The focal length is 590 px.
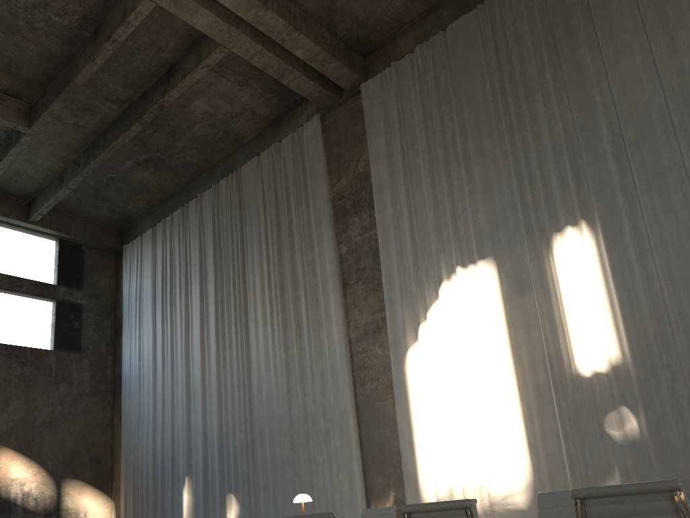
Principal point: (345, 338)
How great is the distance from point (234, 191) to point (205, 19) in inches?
167

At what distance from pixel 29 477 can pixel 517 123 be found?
1293 centimetres

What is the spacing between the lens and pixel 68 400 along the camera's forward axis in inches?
593

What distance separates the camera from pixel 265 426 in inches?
454

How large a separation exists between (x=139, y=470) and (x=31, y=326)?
29307 millimetres

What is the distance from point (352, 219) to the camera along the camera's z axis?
1103 centimetres

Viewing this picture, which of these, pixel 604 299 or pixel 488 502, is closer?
pixel 604 299

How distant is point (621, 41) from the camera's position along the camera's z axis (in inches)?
313

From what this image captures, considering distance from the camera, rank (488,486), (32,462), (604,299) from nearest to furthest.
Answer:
(604,299), (488,486), (32,462)

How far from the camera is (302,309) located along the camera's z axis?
11387 mm

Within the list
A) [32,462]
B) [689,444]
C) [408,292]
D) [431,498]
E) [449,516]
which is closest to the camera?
[449,516]

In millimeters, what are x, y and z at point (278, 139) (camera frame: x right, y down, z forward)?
(-1444, -4331, 12887)

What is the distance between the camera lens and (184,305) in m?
14.0

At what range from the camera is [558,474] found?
7668 mm

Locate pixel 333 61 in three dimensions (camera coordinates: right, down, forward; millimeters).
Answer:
(-201, -5017, 10718)

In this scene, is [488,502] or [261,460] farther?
[261,460]

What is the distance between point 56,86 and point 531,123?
8.64 meters

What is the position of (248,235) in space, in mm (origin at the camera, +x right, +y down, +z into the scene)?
(-2078, -2236, 12814)

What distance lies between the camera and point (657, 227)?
726 cm

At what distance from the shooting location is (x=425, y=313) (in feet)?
31.0

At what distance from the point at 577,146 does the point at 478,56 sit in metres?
2.47

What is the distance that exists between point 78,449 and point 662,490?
15.1 metres

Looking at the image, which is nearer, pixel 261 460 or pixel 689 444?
pixel 689 444
